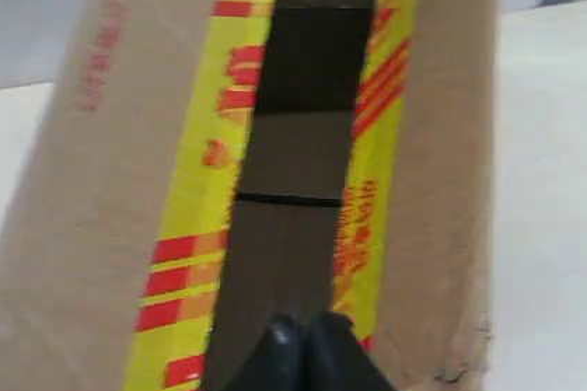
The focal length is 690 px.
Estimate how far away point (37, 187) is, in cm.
26.8
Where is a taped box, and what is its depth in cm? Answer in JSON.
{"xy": [262, 145], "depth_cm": 52.9}
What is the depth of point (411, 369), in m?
0.252
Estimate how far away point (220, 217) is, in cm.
30.7
